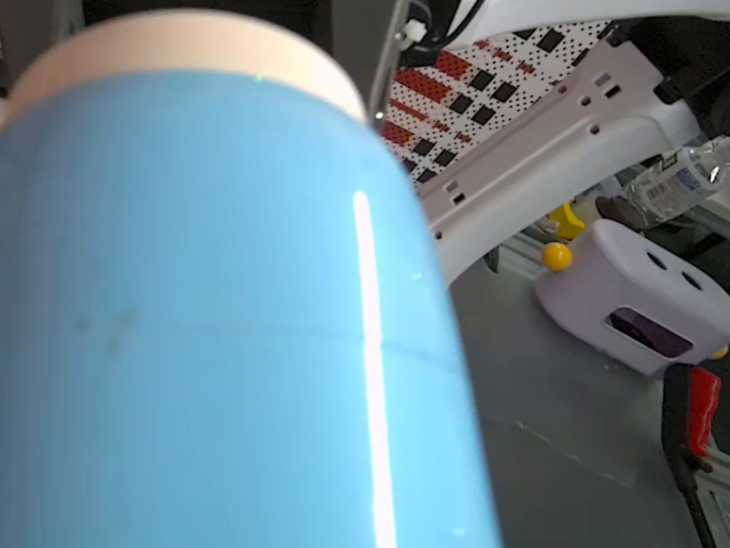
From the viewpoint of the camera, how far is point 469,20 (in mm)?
289

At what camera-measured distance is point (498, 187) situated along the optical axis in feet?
1.507

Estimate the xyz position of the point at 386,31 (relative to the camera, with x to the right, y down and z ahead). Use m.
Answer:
(0.004, -0.047, 0.134)

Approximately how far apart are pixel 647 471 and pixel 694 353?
0.155 m

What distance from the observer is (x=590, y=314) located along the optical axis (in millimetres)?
867

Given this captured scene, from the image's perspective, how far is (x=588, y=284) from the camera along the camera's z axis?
2.808ft

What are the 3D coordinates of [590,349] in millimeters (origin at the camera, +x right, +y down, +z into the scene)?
(256, 80, 905)

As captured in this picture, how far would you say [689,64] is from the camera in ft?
1.372

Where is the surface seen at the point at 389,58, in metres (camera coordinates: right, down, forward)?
(0.004, -0.042, 0.137)

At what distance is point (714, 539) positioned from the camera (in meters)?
0.801

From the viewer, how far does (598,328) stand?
0.877 m

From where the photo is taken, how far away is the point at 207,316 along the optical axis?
1.84 inches

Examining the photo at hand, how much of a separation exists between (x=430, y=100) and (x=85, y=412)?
0.794 meters

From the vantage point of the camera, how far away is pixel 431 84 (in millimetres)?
788
